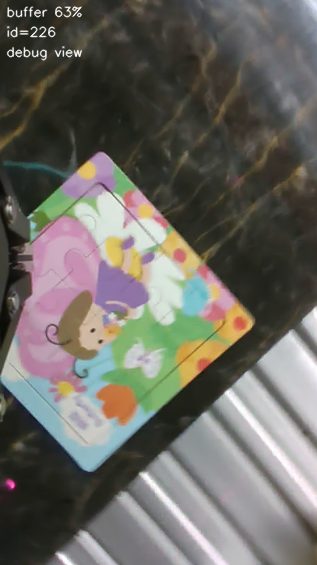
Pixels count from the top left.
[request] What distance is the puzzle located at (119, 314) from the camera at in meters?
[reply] 0.304 m.
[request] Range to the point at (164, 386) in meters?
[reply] 0.309 m.
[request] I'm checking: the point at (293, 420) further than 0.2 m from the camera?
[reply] Yes.
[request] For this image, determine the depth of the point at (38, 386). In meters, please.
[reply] 0.308 m.
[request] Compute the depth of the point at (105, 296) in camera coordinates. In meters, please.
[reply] 0.303 m.
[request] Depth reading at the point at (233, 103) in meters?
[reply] 0.297 m.
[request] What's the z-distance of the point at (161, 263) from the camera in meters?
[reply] 0.302 m.
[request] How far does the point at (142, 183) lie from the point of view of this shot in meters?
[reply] 0.300 m.
